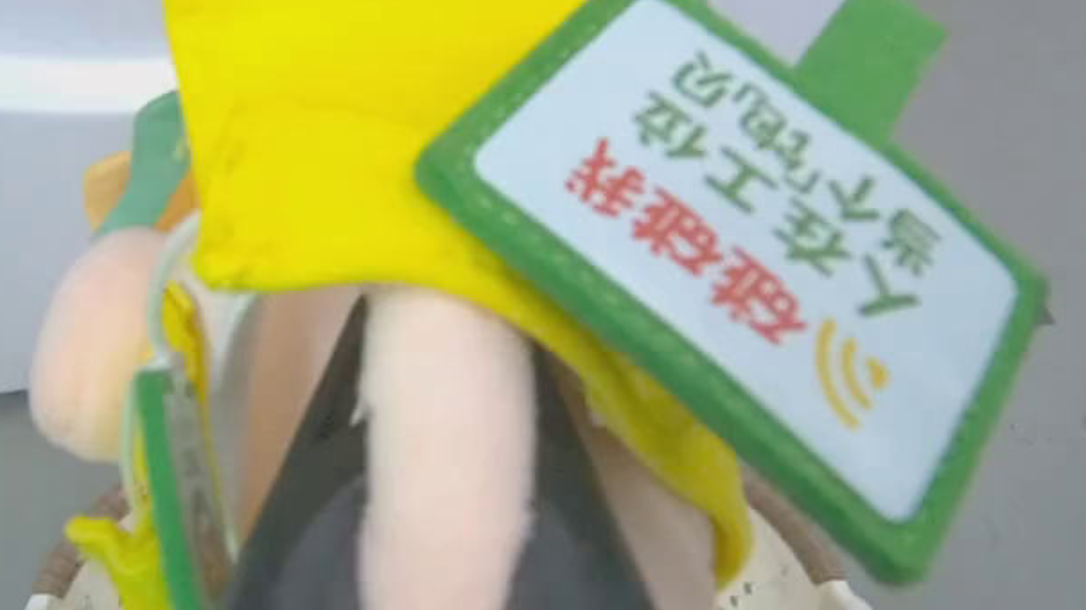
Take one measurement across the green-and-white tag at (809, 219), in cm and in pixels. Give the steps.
True size ≈ 5.0 cm
Edges: (571, 18), (1008, 388)
Size in the image = sqrt((1008 - 571)^2 + (388 - 18)^2) = 573 px
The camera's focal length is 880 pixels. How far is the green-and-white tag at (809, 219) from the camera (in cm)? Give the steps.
Depth = focal length * true size / size in the image = 880 * 5.0 / 573 = 7.7 cm
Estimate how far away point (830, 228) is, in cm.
7.6
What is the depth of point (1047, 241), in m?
0.622
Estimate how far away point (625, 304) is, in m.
0.069
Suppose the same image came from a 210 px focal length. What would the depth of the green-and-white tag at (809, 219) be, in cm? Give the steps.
Depth = focal length * true size / size in the image = 210 * 5.0 / 573 = 1.8 cm
